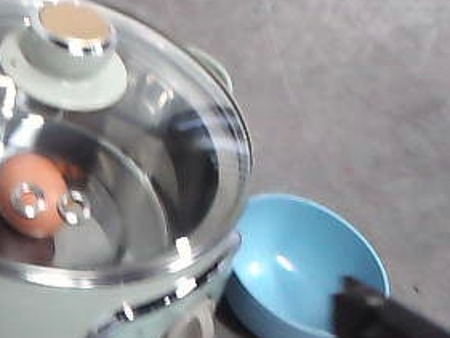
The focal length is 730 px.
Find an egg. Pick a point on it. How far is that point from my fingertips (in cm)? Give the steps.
Where the fingertips would meet: at (134, 303), depth ≈ 13.3 cm
Egg: at (29, 186), depth ≈ 42.4 cm
Ahead = object depth − fingertip depth = 42.4 − 13.3 = 29.1 cm
Right of the fingertips ≈ -6.1 cm
Down from the fingertips ≈ -0.9 cm
Total distance = √(ahead² + right² + down²) = √(29.1² + (-6.1)² + (-0.9)²) = 29.7 cm
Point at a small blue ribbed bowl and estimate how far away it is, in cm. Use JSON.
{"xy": [300, 250], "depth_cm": 53.4}
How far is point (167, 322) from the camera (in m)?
0.376
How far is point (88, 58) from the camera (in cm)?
36.7
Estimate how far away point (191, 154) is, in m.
0.485
